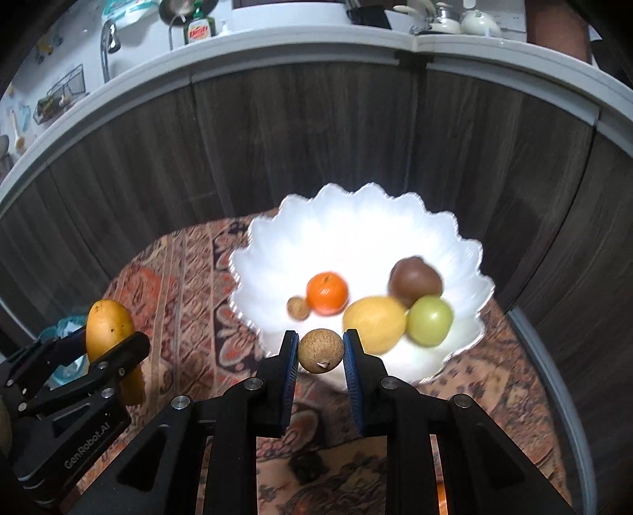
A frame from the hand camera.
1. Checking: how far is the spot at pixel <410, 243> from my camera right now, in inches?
12.5in
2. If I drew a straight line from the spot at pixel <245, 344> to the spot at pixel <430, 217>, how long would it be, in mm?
287mm
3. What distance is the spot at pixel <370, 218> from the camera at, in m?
0.343m
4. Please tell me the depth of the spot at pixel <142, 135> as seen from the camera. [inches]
12.4in
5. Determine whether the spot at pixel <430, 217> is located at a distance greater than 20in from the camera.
no
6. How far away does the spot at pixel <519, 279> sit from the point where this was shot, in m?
0.292m
